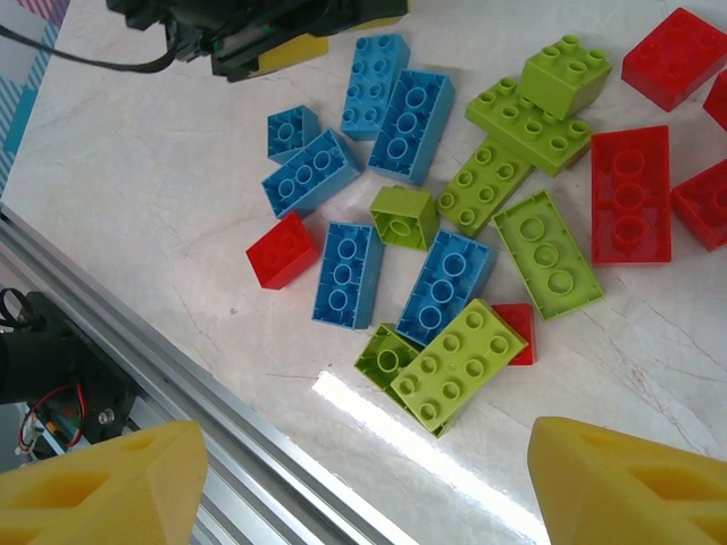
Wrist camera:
Q: Suppose the picture is spun 180°: on which side of the red lego near [683, 53] does the lime green brick near [561, 283] land, left or right?
A: Right.
Q: Seen by the camera, which item is not farther right, the lime green brick near [561, 283] or the red lego near [683, 53]?
A: The lime green brick.
